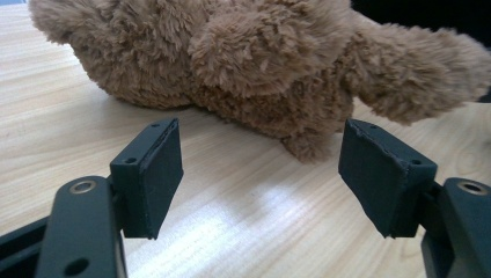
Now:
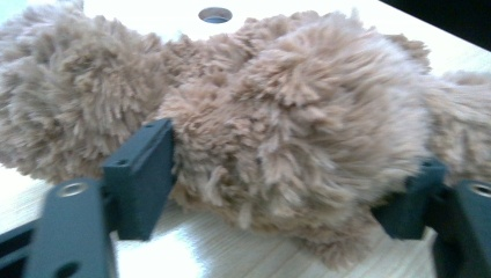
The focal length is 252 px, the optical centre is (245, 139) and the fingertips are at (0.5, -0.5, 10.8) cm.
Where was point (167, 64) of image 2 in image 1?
[205, 6]
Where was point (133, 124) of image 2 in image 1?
[184, 38]
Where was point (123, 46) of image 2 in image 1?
out of view
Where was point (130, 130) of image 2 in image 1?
[182, 42]
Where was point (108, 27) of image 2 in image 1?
out of view
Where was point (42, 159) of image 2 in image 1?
[125, 53]
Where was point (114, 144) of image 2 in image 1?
[171, 49]
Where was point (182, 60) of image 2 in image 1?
[213, 6]
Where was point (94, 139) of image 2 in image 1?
[160, 44]
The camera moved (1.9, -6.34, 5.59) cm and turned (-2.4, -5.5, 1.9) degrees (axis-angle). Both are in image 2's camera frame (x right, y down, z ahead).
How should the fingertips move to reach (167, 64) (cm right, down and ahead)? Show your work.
In image 1: (205, 6)
Lens distortion: small
Corrected for the turn = (205, 6) rotated by (2.4, 5.5, -1.9) degrees = (224, -5)
Parallax in y = -5 − 64 = -69 px
Pixels from centre = -5 − 139 = -144 px
Depth = (focal length × move down − pixels from centre × move ahead) / parallax = (252 × (-6.34) − (-144) × 5.59) / (-69) = (-1597.68 − (-804.96)) / (-69) = -792.72 / (-69) = 11.5 cm
Right of the camera = (x − centre x) × depth / focal length = (167 − 245) × 11.5 / 252 = -3.6 cm
Down from the camera = (y − centre y) × depth / focal length = (64 − 139) × 11.5 / 252 = -3.4 cm
Offset = (right, down, depth) − fingertips = (-3.6, -3.4, 11.5) − (0.5, -0.5, 10.8) = (-4.1, -2.9, 0.7) cm
Between the fingers? no
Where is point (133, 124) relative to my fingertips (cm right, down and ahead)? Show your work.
In image 1: (184, 38)
Lens distortion: small
Corrected for the turn = (184, 38) rotated by (2.4, 5.5, -1.9) degrees = (205, 29)
Parallax in y = 29 − 124 = -95 px
Pixels from centre = 29 − 139 = -110 px
Depth = (focal length × move down − pixels from centre × move ahead) / parallax = (252 × (-6.34) − (-110) × 5.59) / (-95) = (-1597.68 − (-614.9)) / (-95) = -982.78 / (-95) = 10.3 cm
Right of the camera = (x − centre x) × depth / focal length = (133 − 245) × 10.3 / 252 = -4.6 cm
Down from the camera = (y − centre y) × depth / focal length = (124 − 139) × 10.3 / 252 = -0.6 cm
Offset = (right, down, depth) − fingertips = (-4.6, -0.6, 10.3) − (0.5, -0.5, 10.8) = (-5.1, -0.1, -0.5) cm
Between the fingers? no
